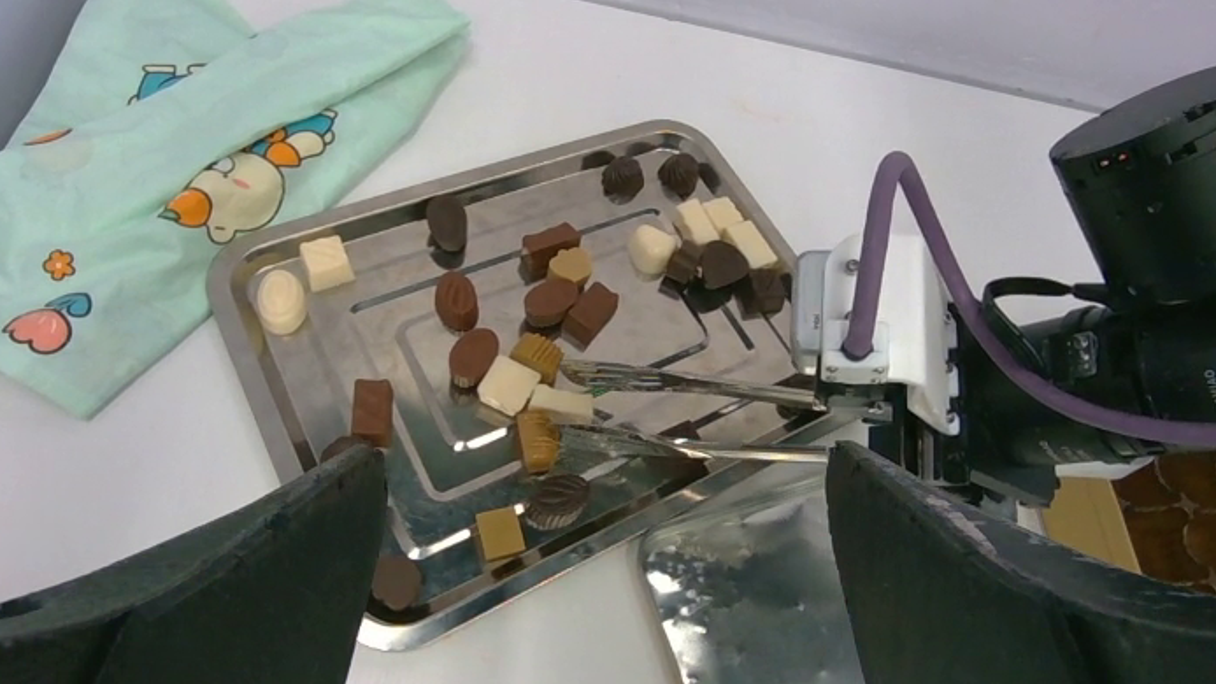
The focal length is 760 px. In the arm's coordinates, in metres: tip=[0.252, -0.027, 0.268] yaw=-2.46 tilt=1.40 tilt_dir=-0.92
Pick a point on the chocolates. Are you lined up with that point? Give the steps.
Chocolates: at (457, 300)
Where the gripper would land if it went straight down: (516, 658)
Gap right in the picture ≈ -0.046 m
Gap up in the picture ≈ 0.194 m
Picture right, in the arm's axes = (cos(yaw), sin(yaw)) = (cos(-2.46), sin(-2.46)) = (-0.777, -0.630)
Picture up, in the arm's axes = (-sin(yaw), cos(yaw)) = (0.630, -0.777)
Move = gap right * picture right + gap up * picture up = -0.046 * (-0.777, -0.630) + 0.194 * (0.630, -0.777) = (0.158, -0.122) m
Goal = tip + move = (0.252, -0.027) + (0.158, -0.122) = (0.410, -0.149) m
Length of the move = sqrt(0.158^2 + (-0.122)^2) = 0.200 m
Lined up (within 0.02 m)? 0.200 >= 0.02, so no
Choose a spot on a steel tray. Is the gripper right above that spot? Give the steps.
Steel tray: at (385, 335)
Where the gripper would land if it went straight down: (516, 658)
Gap right in the picture ≈ -0.084 m
Gap up in the picture ≈ 0.174 m
Picture right, in the arm's axes = (cos(yaw), sin(yaw)) = (cos(-2.46), sin(-2.46)) = (-0.777, -0.630)
Picture up, in the arm's axes = (-sin(yaw), cos(yaw)) = (0.630, -0.777)
Move = gap right * picture right + gap up * picture up = -0.084 * (-0.777, -0.630) + 0.174 * (0.630, -0.777) = (0.175, -0.082) m
Goal = tip + move = (0.252, -0.027) + (0.175, -0.082) = (0.427, -0.109) m
Length of the move = sqrt(0.175^2 + (-0.082)^2) = 0.193 m
Lined up (within 0.02 m)? 0.193 >= 0.02, so no
